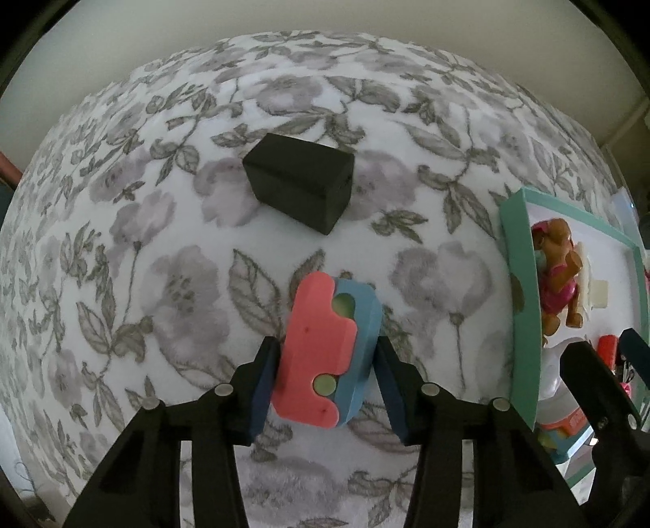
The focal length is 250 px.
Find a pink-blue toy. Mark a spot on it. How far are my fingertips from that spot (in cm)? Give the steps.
Where the fingertips would meet: pixel (323, 344), depth ~ 13.1 cm
Pink-blue toy: pixel (329, 353), depth ~ 10.4 cm
Forward = object depth - fingertip depth = 10.4 - 13.1 = -2.7 cm
Right of the fingertips ~ 0.2 cm
Down from the fingertips ~ -0.3 cm
Total distance = sqrt(forward**2 + right**2 + down**2) = sqrt((-2.7)**2 + 0.2**2 + (-0.3)**2) = 2.7 cm
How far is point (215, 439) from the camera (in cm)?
5.4
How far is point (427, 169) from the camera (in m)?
0.148
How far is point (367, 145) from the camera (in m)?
0.152
